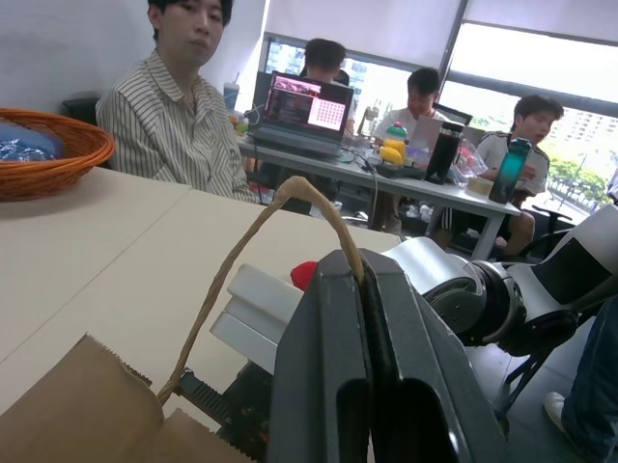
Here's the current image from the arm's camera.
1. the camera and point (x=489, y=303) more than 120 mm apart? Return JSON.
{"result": true}
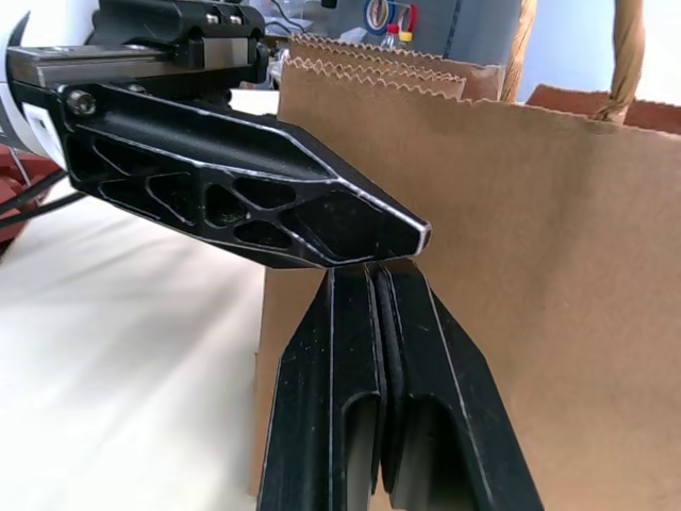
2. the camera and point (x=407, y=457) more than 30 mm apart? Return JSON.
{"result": true}
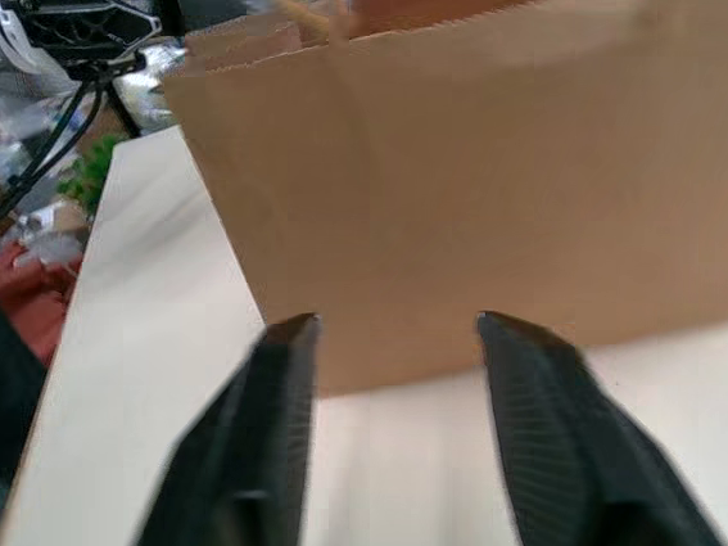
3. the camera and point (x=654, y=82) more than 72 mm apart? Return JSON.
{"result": true}
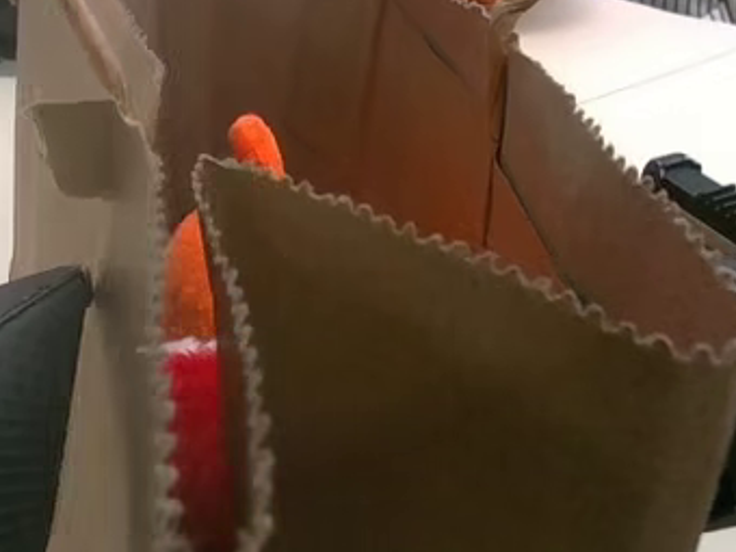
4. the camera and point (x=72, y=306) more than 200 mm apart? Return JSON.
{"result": false}
